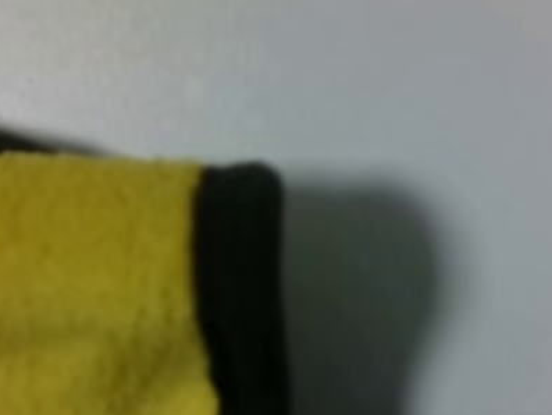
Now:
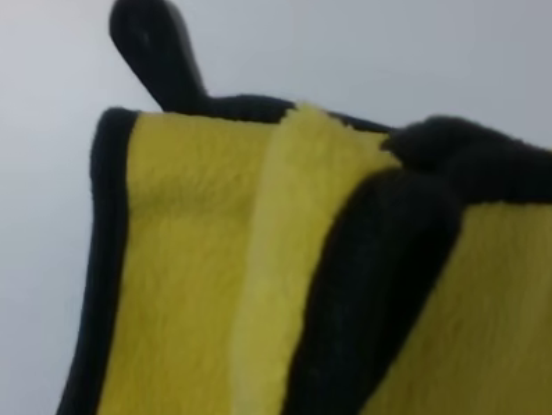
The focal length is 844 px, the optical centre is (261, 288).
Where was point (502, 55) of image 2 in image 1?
out of view
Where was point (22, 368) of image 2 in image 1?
out of view
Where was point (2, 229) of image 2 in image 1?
out of view
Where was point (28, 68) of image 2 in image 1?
out of view
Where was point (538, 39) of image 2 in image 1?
out of view
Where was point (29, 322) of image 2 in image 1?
out of view
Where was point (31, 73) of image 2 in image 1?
out of view
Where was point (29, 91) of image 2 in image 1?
out of view
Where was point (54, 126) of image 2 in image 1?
out of view
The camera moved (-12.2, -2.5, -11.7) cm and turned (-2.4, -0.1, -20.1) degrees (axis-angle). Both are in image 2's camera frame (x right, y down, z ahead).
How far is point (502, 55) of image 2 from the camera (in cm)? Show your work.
In image 1: out of view, so can't triangulate
Estimated depth ≈ 23.7 cm
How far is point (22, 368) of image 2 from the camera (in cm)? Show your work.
In image 1: out of view, so can't triangulate
Estimated depth ≈ 27.2 cm
